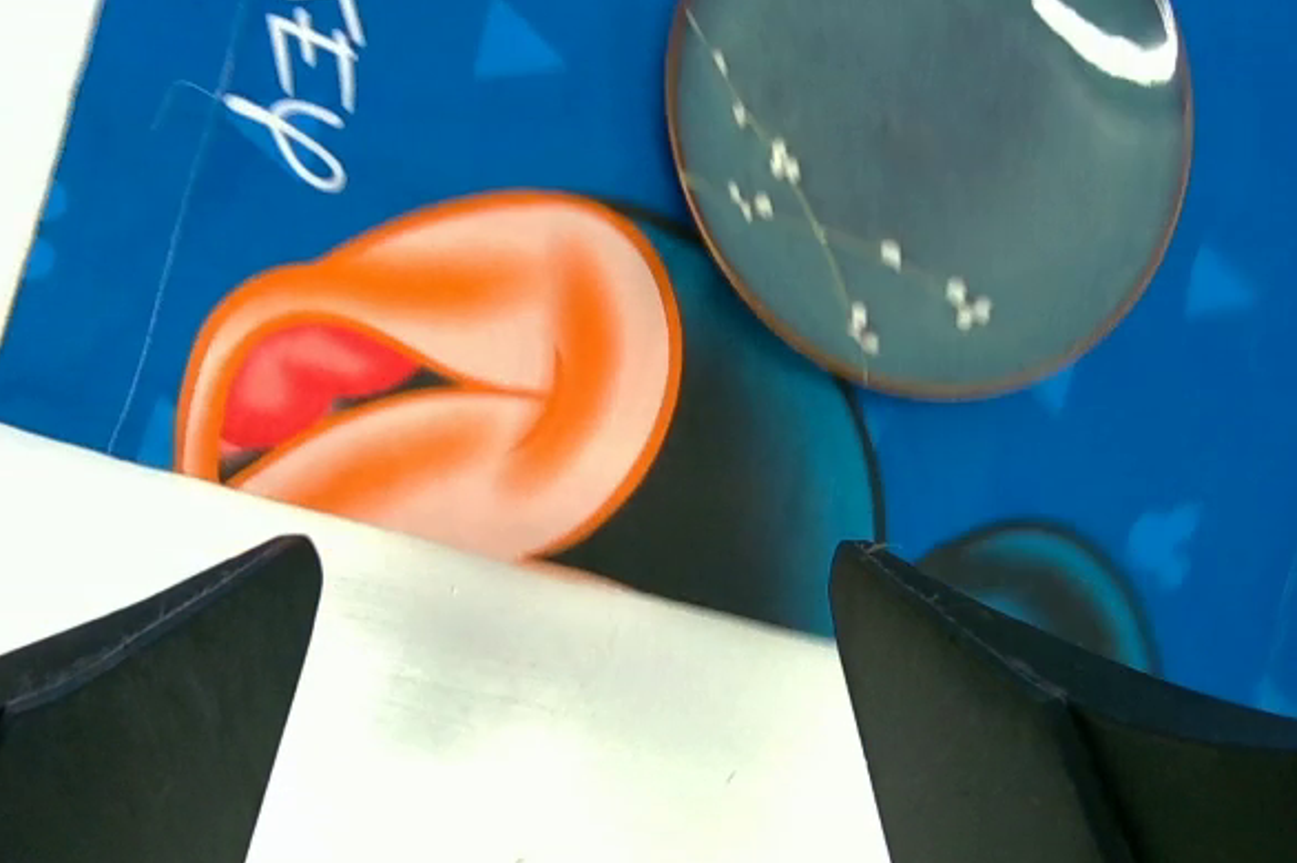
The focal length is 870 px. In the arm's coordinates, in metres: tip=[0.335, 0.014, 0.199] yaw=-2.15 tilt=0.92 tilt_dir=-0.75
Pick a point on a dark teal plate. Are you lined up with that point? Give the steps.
Dark teal plate: pixel (932, 105)
Going straight down, the gripper lands at: (492, 510)
Offset right in the picture ≈ 0.172 m
Offset up in the picture ≈ 0.160 m
Picture right, in the arm's axes = (cos(yaw), sin(yaw)) = (cos(-2.15), sin(-2.15)) = (-0.547, -0.837)
Picture up, in the arm's axes = (-sin(yaw), cos(yaw)) = (0.837, -0.547)
Move = offset right · picture right + offset up · picture up = 0.172 · (-0.547, -0.837) + 0.160 · (0.837, -0.547) = (0.040, -0.231) m
Target = tip + move = (0.335, 0.014) + (0.040, -0.231) = (0.375, -0.217) m
Distance to move = √(0.040² + (-0.231)²) = 0.234 m
Lined up (within 0.02 m)? 0.234 ≥ 0.02, so no
